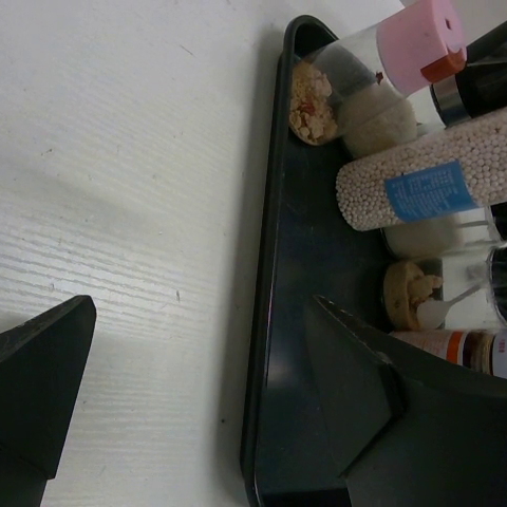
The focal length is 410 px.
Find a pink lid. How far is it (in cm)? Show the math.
Location: (420, 41)
Endpoints: (382, 62), (460, 26)
Span in the image = √((460 − 382)² + (62 − 26)²) = 86 px
True span ≈ 5.0 cm
Distance = focal length × true span / span in the image = 410 × 5.0 / 86 = 23.8 cm
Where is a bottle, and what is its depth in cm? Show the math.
Location: (367, 71)
Endpoints: (354, 34), (392, 104)
Span in the image = √((392 − 354)² + (104 − 34)²) = 80 px
True span ≈ 5.1 cm
Distance = focal length × true span / span in the image = 410 × 5.1 / 80 = 26.1 cm
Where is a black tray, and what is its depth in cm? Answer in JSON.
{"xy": [313, 254], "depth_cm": 29.9}
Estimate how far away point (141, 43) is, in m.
0.226
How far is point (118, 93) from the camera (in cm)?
21.2
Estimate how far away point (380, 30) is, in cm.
24.4
